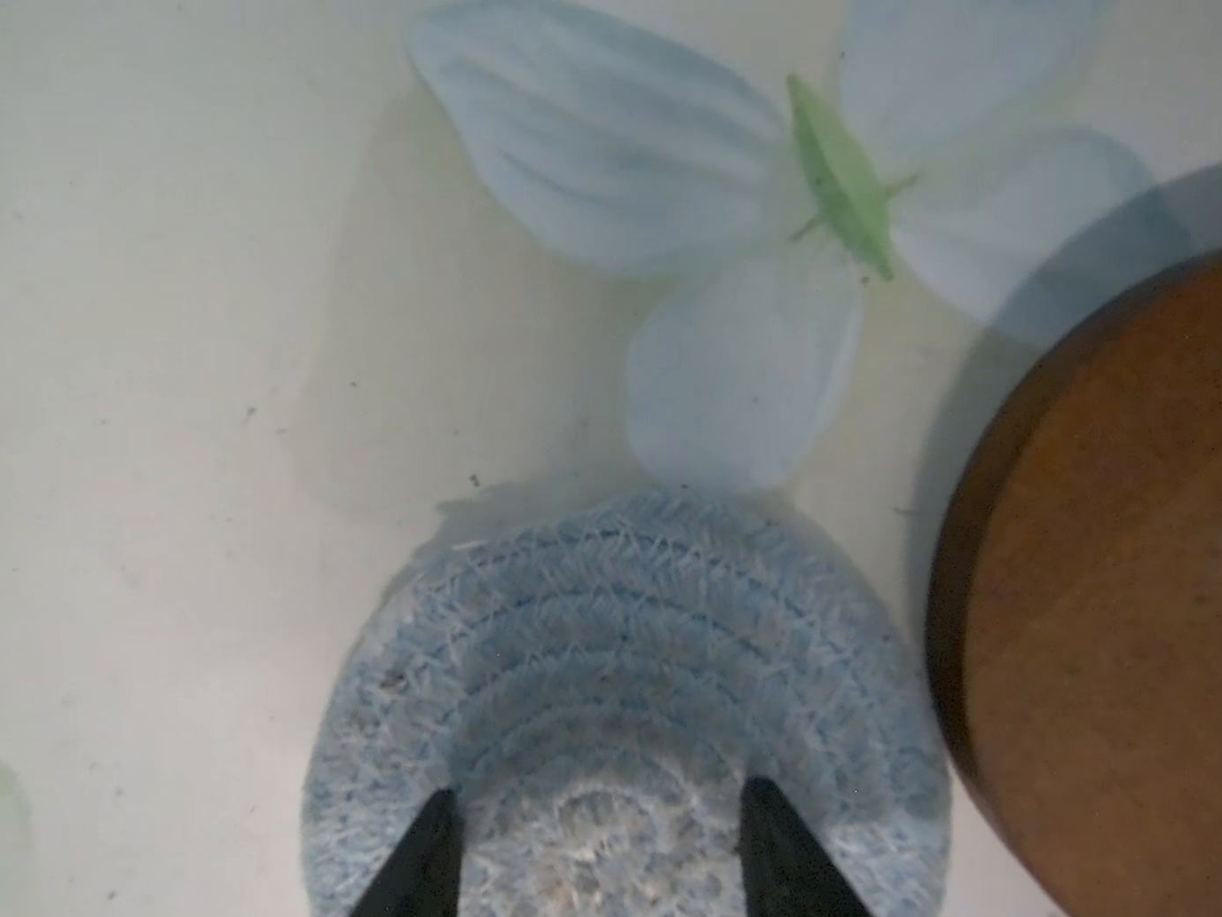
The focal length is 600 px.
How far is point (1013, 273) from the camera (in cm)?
9.4
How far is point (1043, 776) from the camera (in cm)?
9.1
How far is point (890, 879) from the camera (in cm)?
9.6
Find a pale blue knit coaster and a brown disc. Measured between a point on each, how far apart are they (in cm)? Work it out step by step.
Pale blue knit coaster: pixel (624, 656), depth ≈ 9.2 cm
Brown disc: pixel (1180, 589), depth ≈ 8.8 cm
Gap in the image plane ≈ 8.2 cm
Depth gap = 9.2 - 8.8 = 0.4 cm
Total distance = sqrt(gap in the image plane^2 + depth gap^2) = sqrt(8.2^2 + 0.4^2) = 8.2 cm
